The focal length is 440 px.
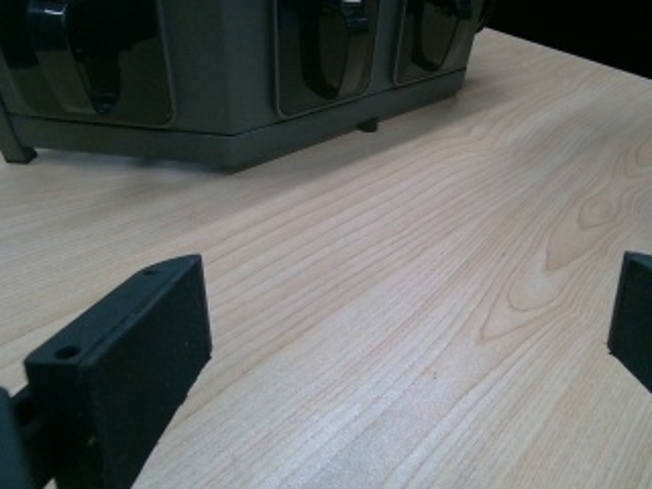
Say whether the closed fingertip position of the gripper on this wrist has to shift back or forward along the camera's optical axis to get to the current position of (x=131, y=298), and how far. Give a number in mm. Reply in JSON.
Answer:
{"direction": "back", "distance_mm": 33}

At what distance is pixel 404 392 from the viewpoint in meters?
0.17

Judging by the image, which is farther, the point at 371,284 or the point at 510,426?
the point at 371,284

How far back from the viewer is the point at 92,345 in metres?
0.07

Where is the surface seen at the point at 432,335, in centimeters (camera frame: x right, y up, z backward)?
(4.8, -4.1, -19.6)

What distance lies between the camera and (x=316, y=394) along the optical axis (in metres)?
0.17

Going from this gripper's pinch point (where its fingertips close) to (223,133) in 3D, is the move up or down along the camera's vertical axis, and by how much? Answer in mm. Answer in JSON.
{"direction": "up", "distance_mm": 73}

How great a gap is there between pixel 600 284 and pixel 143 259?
23.8cm

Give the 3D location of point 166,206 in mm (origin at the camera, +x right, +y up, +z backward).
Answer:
(-91, 22, -262)

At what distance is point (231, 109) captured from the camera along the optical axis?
0.26 meters

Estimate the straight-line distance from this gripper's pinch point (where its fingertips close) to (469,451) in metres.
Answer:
0.09

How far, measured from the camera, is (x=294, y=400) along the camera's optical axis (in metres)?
0.17

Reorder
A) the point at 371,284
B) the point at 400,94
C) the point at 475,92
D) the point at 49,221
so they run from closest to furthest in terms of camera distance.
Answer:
1. the point at 371,284
2. the point at 49,221
3. the point at 400,94
4. the point at 475,92

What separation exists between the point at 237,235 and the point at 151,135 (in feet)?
0.28

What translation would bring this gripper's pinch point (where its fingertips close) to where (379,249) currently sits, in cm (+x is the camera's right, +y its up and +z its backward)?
(1.1, 0.5, -12.9)

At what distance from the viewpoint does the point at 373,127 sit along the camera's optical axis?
1.151 feet

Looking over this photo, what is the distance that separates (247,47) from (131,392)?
21.4cm

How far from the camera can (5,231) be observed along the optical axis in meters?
0.24

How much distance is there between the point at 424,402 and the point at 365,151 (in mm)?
205

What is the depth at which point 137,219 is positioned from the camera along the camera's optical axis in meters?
0.25

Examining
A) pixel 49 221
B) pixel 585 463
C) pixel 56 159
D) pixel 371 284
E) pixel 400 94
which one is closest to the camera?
pixel 585 463

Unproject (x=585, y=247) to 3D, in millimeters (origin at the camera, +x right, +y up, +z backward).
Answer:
(155, -2, -252)

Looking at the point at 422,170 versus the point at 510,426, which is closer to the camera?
the point at 510,426

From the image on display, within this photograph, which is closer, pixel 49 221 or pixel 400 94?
pixel 49 221

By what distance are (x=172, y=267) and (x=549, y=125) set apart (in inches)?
15.71

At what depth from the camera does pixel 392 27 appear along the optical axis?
1.007 ft

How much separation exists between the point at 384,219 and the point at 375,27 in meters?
0.13
